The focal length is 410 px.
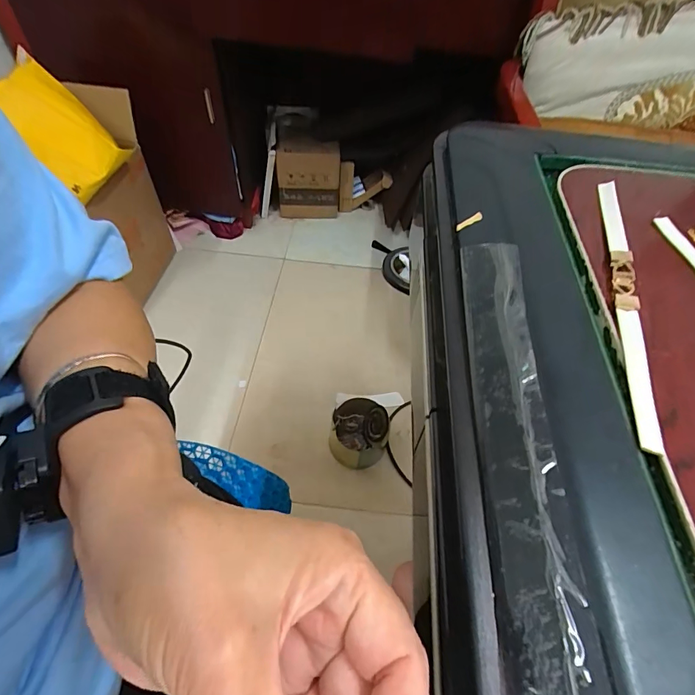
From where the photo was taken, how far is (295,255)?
134.4cm

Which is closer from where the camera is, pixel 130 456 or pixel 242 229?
pixel 130 456

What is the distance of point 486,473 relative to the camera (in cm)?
18.0

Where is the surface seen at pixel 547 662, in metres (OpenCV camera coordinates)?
(0.068, 0.106, 0.137)

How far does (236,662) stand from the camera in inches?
4.28

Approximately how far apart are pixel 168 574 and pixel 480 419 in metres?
0.142

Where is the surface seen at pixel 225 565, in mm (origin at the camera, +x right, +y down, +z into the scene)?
(-38, 67, 125)

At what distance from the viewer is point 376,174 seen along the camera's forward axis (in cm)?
138.9

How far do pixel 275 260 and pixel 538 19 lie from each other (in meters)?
0.883

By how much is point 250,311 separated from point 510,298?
1.075 meters

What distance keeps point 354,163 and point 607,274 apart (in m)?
1.245

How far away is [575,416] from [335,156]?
4.191 ft

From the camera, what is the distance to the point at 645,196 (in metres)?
0.302

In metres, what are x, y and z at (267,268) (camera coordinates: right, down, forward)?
(-0.258, -0.256, 1.317)

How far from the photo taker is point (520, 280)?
0.792 feet

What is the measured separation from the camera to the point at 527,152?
0.327 m

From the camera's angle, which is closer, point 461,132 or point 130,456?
point 130,456

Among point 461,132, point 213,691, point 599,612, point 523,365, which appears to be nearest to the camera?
point 213,691

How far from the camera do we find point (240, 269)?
1.319 metres

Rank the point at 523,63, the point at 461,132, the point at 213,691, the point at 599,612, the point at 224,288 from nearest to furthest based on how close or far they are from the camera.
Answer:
the point at 213,691 < the point at 599,612 < the point at 461,132 < the point at 523,63 < the point at 224,288

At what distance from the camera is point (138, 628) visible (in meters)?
0.115

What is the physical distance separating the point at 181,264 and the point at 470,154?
1210 millimetres

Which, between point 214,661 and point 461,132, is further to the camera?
point 461,132
